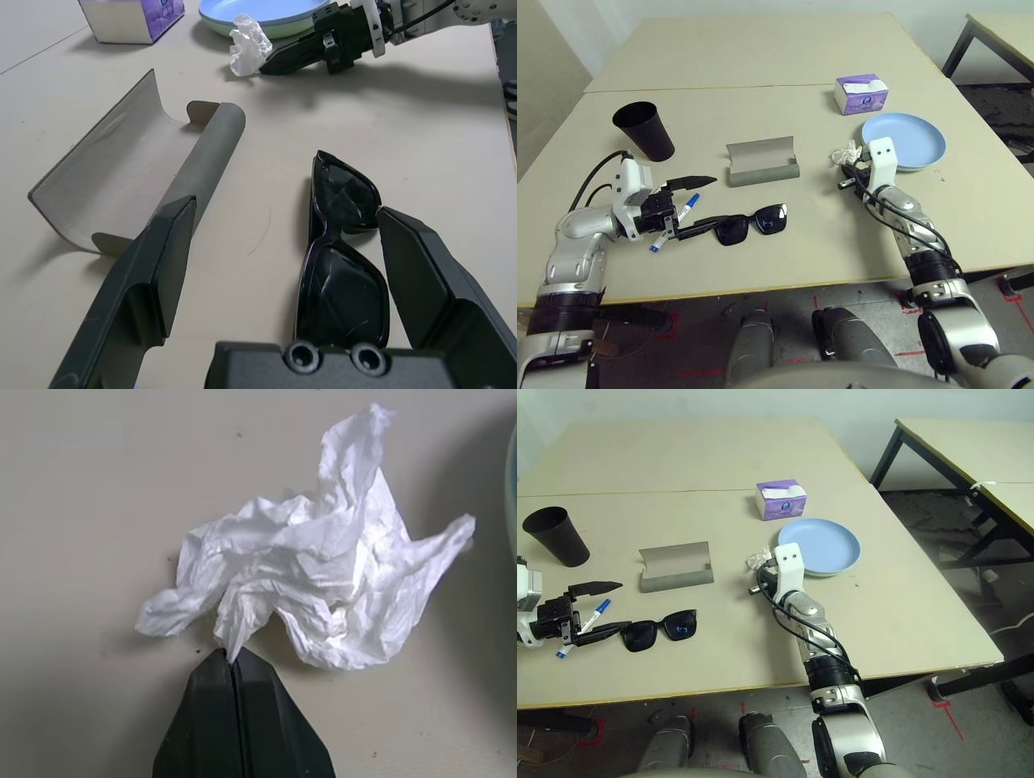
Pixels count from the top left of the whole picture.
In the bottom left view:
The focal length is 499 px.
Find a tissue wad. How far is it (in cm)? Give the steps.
Position in the image: (323, 585)
Endpoints: (248, 501), (378, 665)
Apparent span = sqrt((378 - 248)**2 + (665 - 501)**2) = 209 px
Physical span ~ 4.9 cm
Distance from the camera = focal length * physical span / apparent span = 499 * 4.9 / 209 = 11.7 cm
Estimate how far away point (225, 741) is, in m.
0.091
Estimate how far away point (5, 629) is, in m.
0.139
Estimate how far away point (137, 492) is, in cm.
16.9
